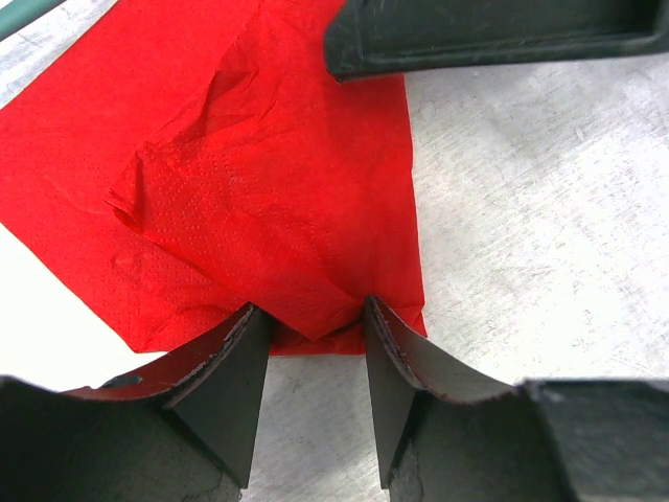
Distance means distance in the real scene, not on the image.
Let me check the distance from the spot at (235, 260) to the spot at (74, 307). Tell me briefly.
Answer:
Just about 2.7 inches.
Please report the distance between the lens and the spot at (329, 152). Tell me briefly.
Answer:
5.7 inches from the camera.
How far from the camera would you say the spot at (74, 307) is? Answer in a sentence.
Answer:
I'd estimate 5.9 inches.
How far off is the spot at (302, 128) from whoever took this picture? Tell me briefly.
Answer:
5.6 inches.
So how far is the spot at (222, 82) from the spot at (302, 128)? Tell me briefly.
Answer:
roughly 1.2 inches
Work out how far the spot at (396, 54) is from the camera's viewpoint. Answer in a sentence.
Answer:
The spot at (396, 54) sits about 4.3 inches away.
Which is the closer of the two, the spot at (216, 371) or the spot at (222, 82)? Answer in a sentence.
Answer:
I'd say the spot at (216, 371).
